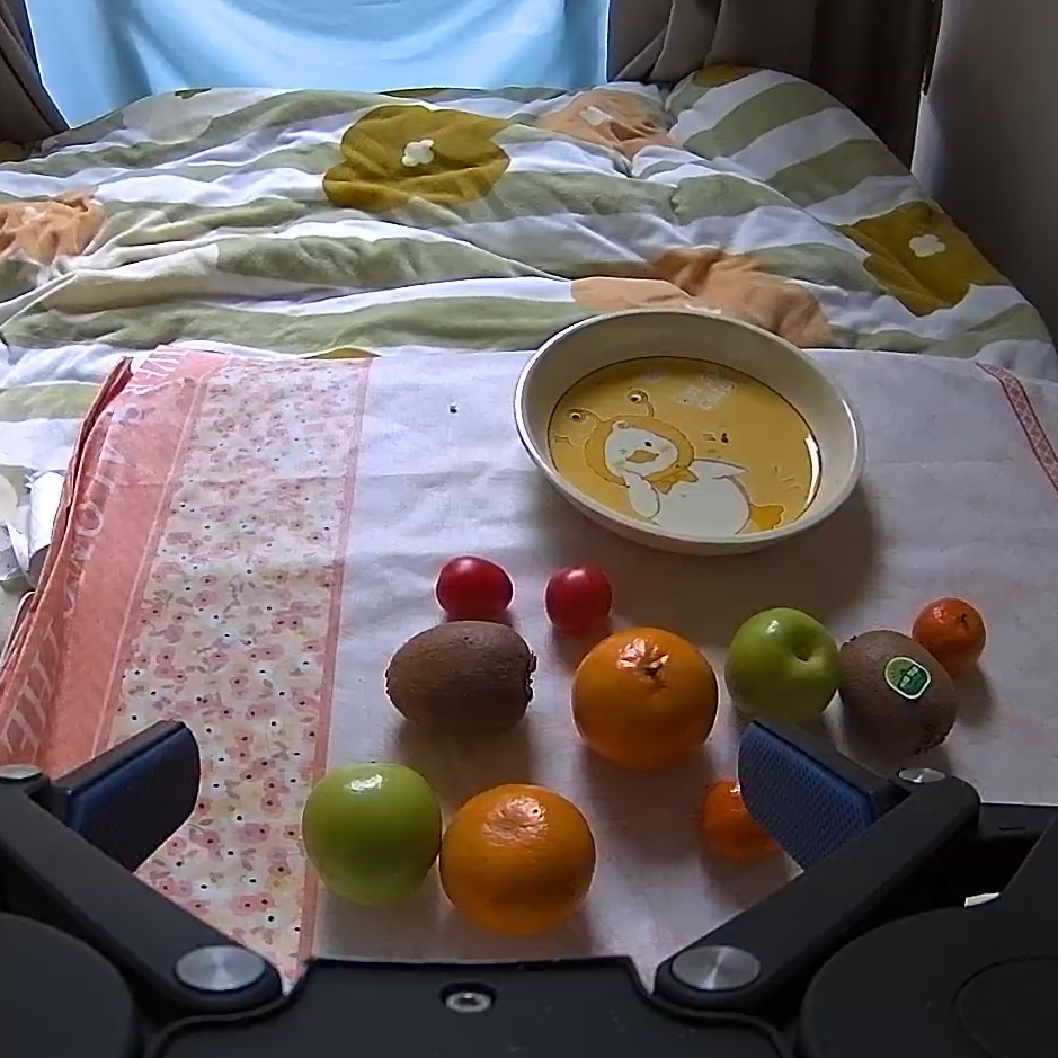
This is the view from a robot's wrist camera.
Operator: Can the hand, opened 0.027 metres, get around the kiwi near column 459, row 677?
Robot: no
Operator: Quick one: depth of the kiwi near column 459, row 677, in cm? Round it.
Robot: about 34 centimetres
